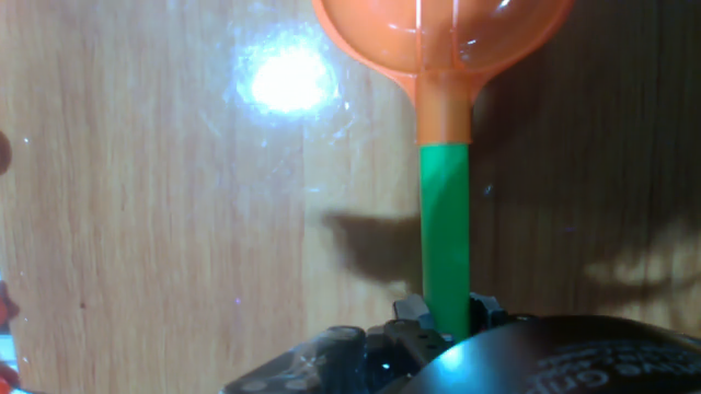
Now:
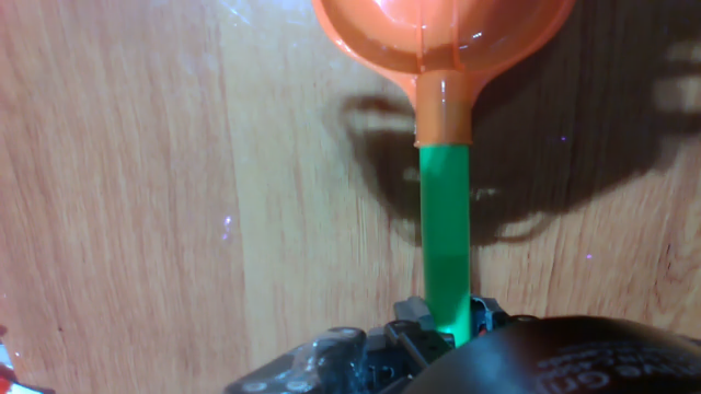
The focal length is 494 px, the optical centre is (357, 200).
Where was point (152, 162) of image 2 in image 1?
[214, 79]
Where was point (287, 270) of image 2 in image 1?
[352, 211]
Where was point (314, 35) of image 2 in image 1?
out of view
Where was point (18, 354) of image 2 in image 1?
[26, 344]
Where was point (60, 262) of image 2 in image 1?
[96, 211]
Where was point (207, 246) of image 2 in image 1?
[265, 183]
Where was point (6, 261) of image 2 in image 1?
[33, 212]
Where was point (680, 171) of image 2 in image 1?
out of view
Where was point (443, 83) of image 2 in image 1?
moved
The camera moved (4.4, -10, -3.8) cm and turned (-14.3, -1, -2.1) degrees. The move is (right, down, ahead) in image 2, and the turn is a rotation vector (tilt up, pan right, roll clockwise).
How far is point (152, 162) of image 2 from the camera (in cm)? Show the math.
In image 1: (214, 79)
Lens distortion: small
Without the rotation = (214, 79) rotated by (14.3, 1, 2.1) degrees = (217, -68)
Disparity in y = -68 - 162 = -230 px
Pixels from centre = -68 - 200 = -268 px
Depth = (focal length * move down - pixels from centre * move ahead) / disparity = (494 * (-10) - (-268) * (-3.8)) / (-230) = (-4940 - 1018.4) / (-230) = -5958.4 / (-230) = 25.9 cm
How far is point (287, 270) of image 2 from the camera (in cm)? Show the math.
In image 1: (352, 211)
Lens distortion: small
Without the rotation = (352, 211) rotated by (14.3, 1, 2.1) degrees = (363, 86)
Disparity in y = 86 - 270 = -184 px
Pixels from centre = 86 - 200 = -114 px
Depth = (focal length * move down - pixels from centre * move ahead) / disparity = (494 * (-10) - (-114) * (-3.8)) / (-184) = (-4940 - 433.2) / (-184) = -5373.2 / (-184) = 29.2 cm
